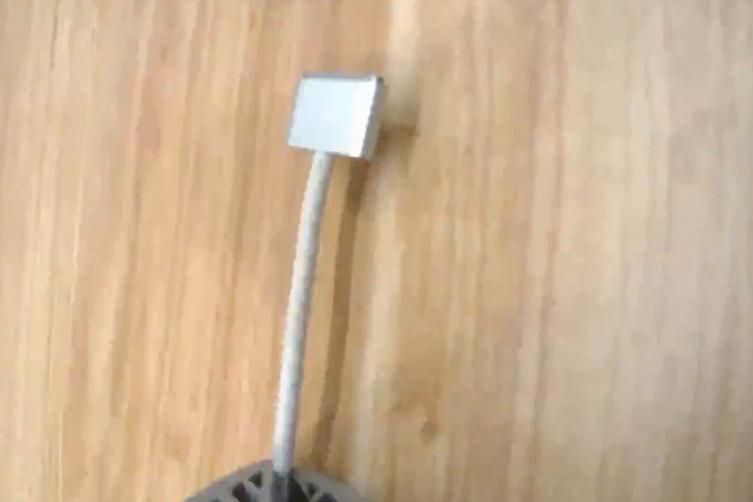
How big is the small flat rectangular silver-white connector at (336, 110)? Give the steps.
Actual size ≈ 1.3 cm
Edges: (329, 155), (342, 75)
Size in the image = √((342 - 329)² + (155 - 75)²) = 81 px
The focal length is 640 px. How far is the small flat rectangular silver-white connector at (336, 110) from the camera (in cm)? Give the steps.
Distance = focal length · actual size / size in the image = 640 · 1.3 / 81 = 10.3 cm
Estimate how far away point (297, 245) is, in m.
0.125
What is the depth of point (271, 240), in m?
0.129
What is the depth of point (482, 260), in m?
0.102
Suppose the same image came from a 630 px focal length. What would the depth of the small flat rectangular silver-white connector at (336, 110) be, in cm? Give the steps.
Distance = focal length · actual size / size in the image = 630 · 1.3 / 81 = 10.1 cm
